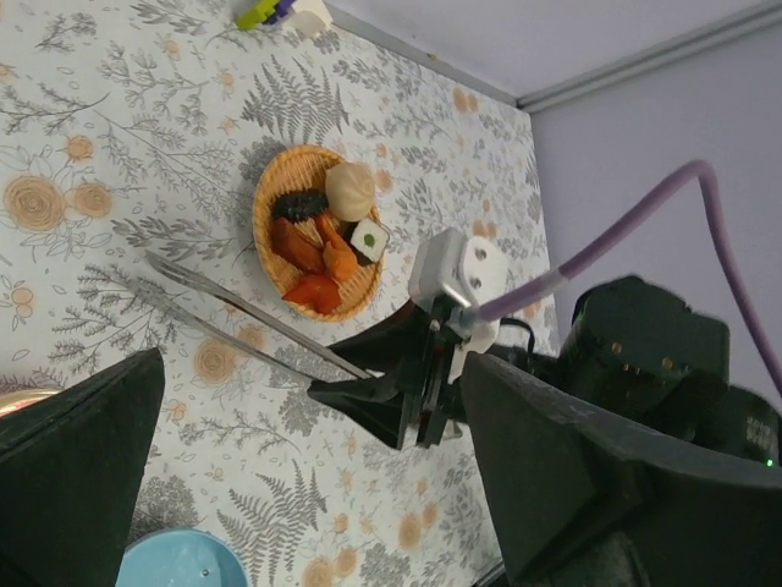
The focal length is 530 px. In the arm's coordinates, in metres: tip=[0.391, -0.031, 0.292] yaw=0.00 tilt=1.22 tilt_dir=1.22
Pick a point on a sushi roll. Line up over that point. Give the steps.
Sushi roll: at (367, 237)
Where the gripper would land: (30, 390)
Offset right in the picture: about 0.298 m
Offset up in the picture: about 0.166 m
Picture right, in the arm's axes = (cos(yaw), sin(yaw)) = (cos(0.00), sin(0.00)) = (1.000, 0.000)
Picture up, in the arm's axes = (-sin(yaw), cos(yaw)) = (0.000, 1.000)
Move = offset right * picture right + offset up * picture up = 0.298 * (1.000, 0.000) + 0.166 * (0.000, 1.000) = (0.298, 0.166) m
New position = tip + move = (0.391, -0.031) + (0.298, 0.166) = (0.689, 0.135) m
Distance to move = sqrt(0.298^2 + 0.166^2) = 0.341 m
Lined up before moving (within 0.02 m)? 0.341 >= 0.02, so no
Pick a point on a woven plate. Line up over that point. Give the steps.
Woven plate: at (295, 171)
Where the gripper would land: (30, 390)
Offset right in the picture: about 0.208 m
Offset up in the picture: about 0.216 m
Picture right, in the arm's axes = (cos(yaw), sin(yaw)) = (cos(0.00), sin(0.00)) = (1.000, 0.000)
Picture up, in the arm's axes = (-sin(yaw), cos(yaw)) = (0.000, 1.000)
Move = offset right * picture right + offset up * picture up = 0.208 * (1.000, 0.000) + 0.216 * (0.000, 1.000) = (0.208, 0.216) m
New position = tip + move = (0.391, -0.031) + (0.208, 0.216) = (0.599, 0.185) m
Distance to move = sqrt(0.208^2 + 0.216^2) = 0.300 m
Lined up before moving (within 0.02 m)? 0.300 >= 0.02, so no
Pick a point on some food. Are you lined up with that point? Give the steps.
Food: at (350, 177)
Where the gripper would land: (30, 390)
Offset right in the picture: about 0.252 m
Offset up in the picture: about 0.213 m
Picture right, in the arm's axes = (cos(yaw), sin(yaw)) = (cos(0.00), sin(0.00)) = (1.000, 0.000)
Picture up, in the arm's axes = (-sin(yaw), cos(yaw)) = (0.000, 1.000)
Move = offset right * picture right + offset up * picture up = 0.252 * (1.000, 0.000) + 0.213 * (0.000, 1.000) = (0.252, 0.213) m
New position = tip + move = (0.391, -0.031) + (0.252, 0.213) = (0.643, 0.182) m
Distance to move = sqrt(0.252^2 + 0.213^2) = 0.330 m
Lined up (within 0.02 m)? 0.330 >= 0.02, so no
